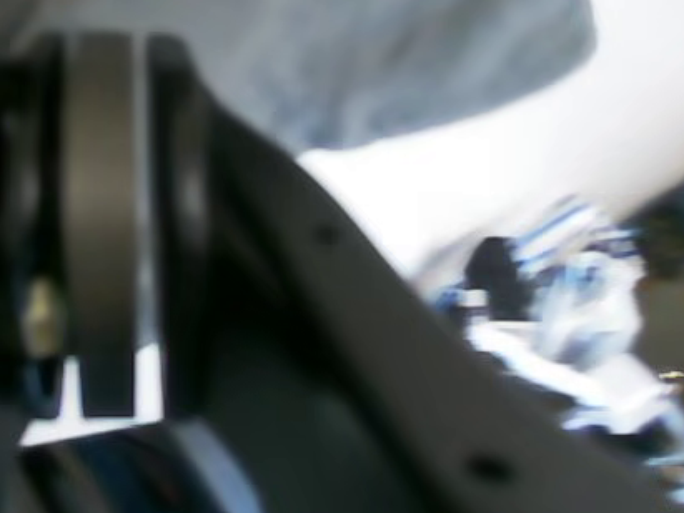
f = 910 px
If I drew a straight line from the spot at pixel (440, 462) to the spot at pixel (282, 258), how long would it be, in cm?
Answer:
2 cm.
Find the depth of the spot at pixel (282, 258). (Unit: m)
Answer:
0.08 m.
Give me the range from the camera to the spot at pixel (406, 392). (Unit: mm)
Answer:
68 mm.
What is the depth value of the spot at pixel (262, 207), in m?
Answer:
0.08 m.
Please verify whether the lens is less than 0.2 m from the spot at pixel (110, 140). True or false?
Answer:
True.
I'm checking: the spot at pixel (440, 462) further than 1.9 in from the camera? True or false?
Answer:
True.
